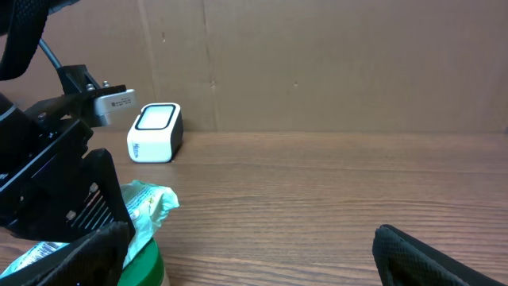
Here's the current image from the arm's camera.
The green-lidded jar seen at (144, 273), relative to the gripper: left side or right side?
left

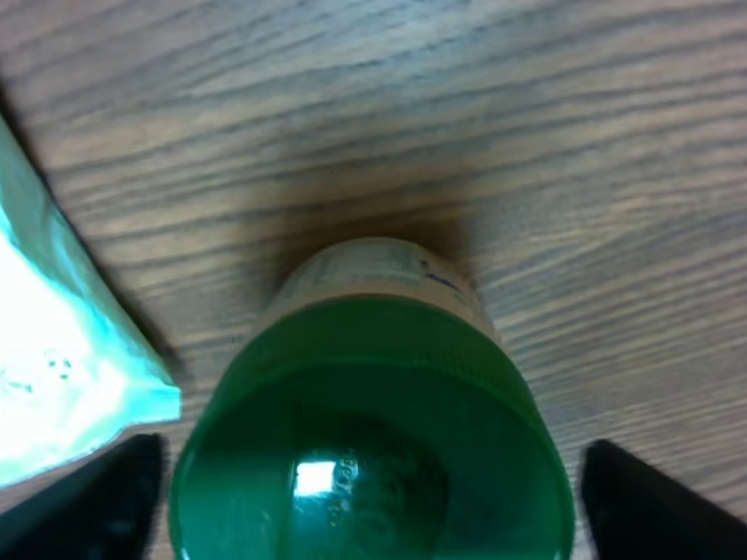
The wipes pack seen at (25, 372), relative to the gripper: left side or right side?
left

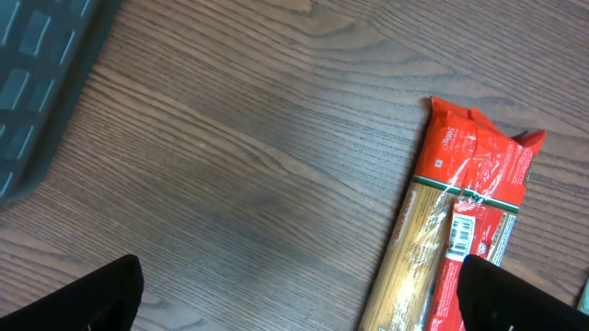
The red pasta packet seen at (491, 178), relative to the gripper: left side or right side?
right

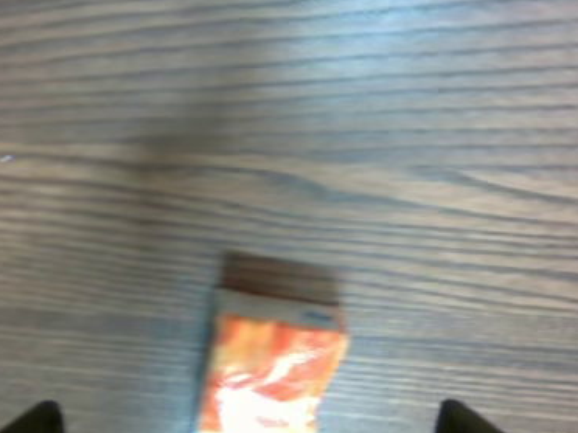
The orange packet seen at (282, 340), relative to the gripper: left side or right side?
right

